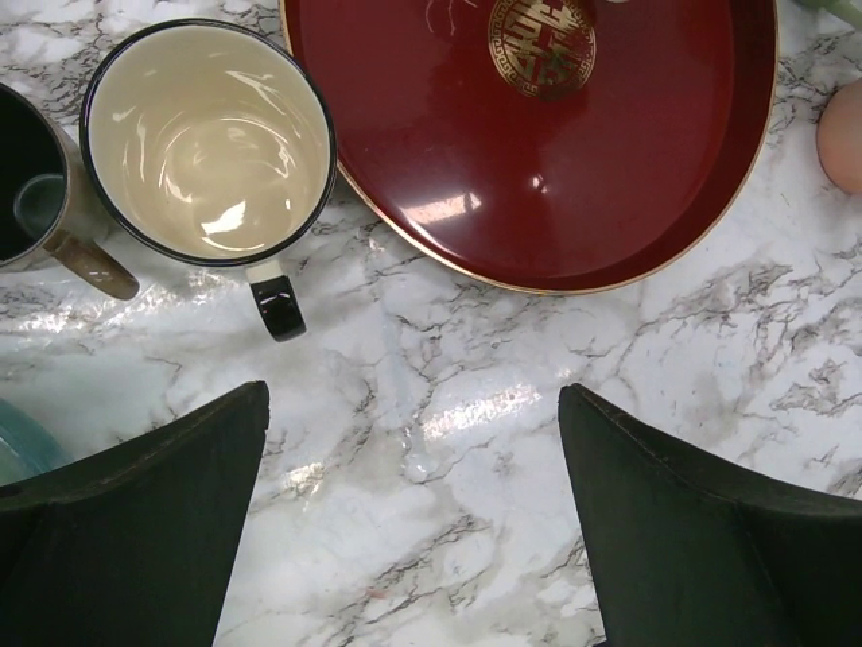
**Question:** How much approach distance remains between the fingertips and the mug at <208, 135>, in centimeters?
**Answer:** 16.4 centimeters.

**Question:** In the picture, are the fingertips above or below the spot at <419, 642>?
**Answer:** Above.

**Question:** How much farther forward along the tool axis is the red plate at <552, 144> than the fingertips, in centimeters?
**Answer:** 20.7 centimeters.

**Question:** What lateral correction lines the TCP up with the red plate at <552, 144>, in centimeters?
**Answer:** 7.8 centimeters right.

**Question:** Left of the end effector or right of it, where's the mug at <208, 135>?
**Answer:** Left.

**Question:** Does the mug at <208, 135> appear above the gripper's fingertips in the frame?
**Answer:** Yes.

